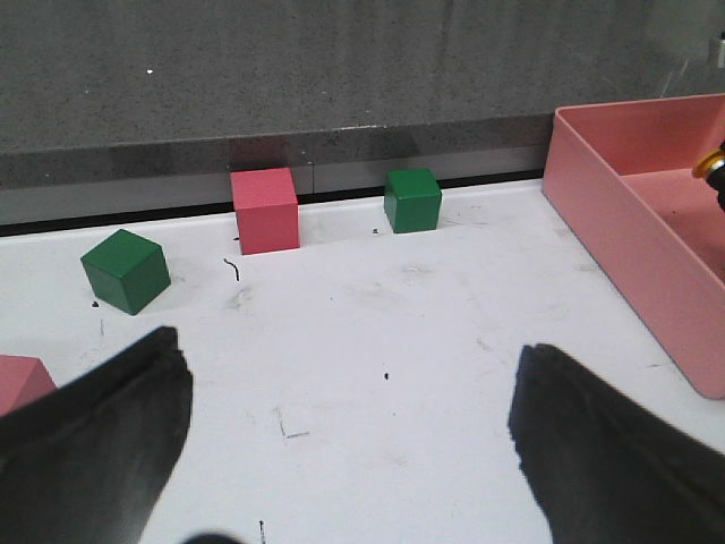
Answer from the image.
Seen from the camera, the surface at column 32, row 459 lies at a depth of 2.6 inches.
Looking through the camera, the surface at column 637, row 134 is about 25.5 inches away.
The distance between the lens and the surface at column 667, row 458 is 2.8 inches.
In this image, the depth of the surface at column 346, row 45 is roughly 28.1 inches.
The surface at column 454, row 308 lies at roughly 20.4 inches from the camera.
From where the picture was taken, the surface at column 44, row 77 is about 24.1 inches away.
